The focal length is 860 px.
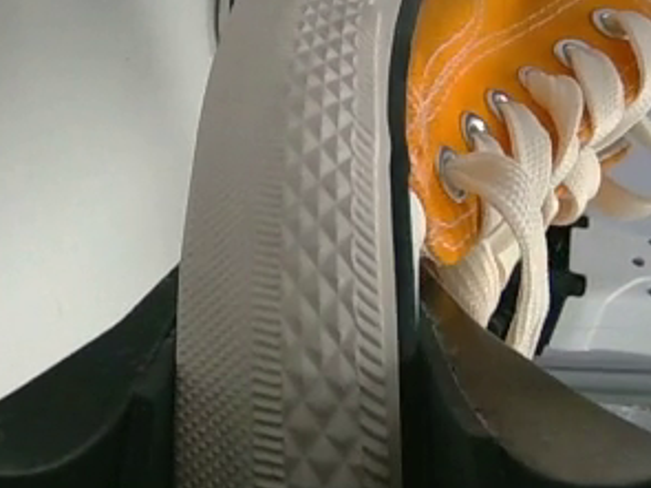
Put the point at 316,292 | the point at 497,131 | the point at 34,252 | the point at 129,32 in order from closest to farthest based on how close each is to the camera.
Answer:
the point at 316,292, the point at 497,131, the point at 34,252, the point at 129,32

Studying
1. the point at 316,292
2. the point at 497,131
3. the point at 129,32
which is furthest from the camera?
the point at 129,32

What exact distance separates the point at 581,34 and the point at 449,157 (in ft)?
0.20

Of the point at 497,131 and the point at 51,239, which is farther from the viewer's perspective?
the point at 51,239

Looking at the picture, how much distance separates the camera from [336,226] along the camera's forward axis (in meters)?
0.11

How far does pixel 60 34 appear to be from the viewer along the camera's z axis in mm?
329

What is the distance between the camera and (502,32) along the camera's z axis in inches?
7.32

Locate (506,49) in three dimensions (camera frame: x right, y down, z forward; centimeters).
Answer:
(3.9, -4.2, 18.5)

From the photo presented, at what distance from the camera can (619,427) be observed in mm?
79

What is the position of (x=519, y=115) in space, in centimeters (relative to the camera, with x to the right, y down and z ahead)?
(3.9, -2.6, 17.4)

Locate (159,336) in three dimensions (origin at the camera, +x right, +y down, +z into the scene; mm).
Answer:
(-20, 11, 107)

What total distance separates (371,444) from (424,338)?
0.050 ft

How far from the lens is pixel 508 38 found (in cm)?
18.7

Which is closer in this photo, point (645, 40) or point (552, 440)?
point (552, 440)

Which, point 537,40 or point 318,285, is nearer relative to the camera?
point 318,285

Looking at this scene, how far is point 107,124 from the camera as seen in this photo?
0.36 metres

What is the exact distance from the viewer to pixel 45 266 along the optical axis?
32.3 centimetres

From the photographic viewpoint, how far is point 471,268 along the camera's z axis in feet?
0.51

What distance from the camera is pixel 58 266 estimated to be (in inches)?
12.96

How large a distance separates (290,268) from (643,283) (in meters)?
0.39

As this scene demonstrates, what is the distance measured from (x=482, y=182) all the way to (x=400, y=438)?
0.07 m

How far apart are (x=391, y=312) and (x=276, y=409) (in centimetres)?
1.8

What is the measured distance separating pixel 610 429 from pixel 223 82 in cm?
6.9
